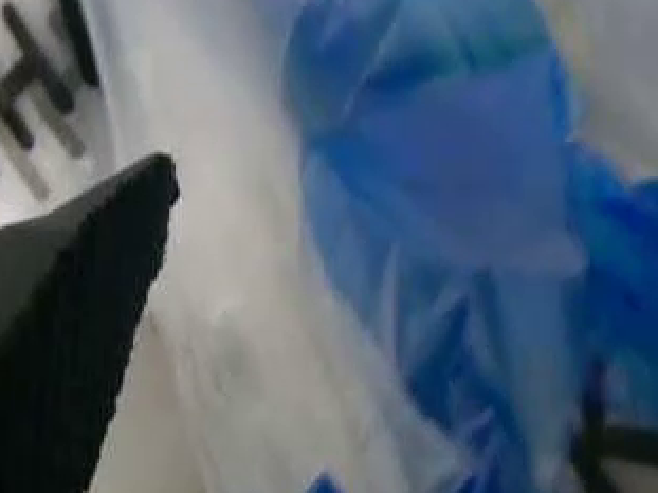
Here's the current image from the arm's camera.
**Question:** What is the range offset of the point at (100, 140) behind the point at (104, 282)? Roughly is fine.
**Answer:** about 5 inches

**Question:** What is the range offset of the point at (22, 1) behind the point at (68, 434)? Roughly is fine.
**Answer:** about 5 inches

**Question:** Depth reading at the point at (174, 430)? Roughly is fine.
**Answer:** about 10 inches

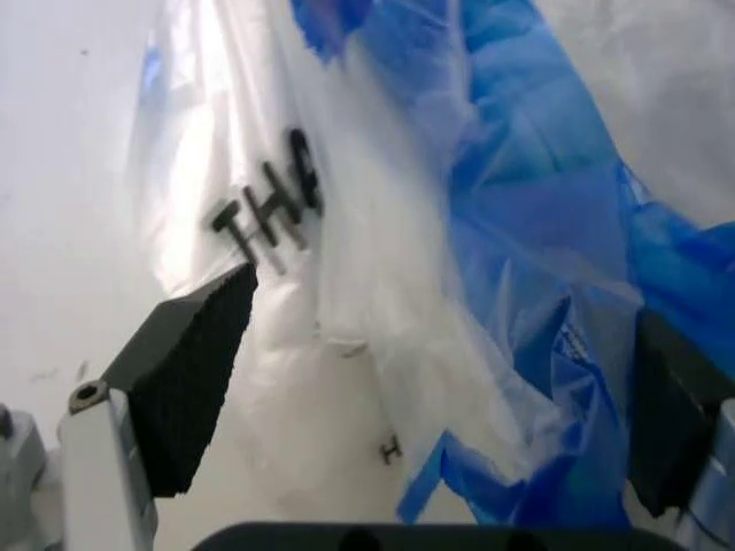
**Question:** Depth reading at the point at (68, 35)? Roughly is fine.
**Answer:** about 8 inches

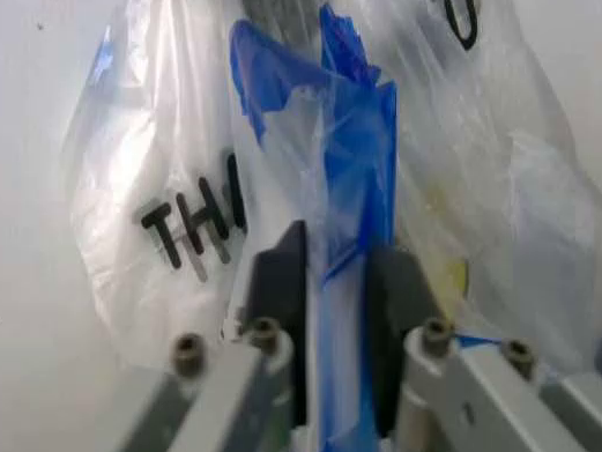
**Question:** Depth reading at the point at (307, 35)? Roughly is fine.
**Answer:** about 8 inches

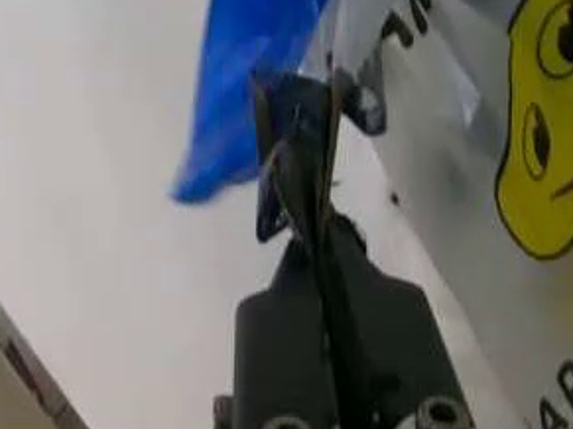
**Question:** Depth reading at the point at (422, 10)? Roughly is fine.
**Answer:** about 14 inches

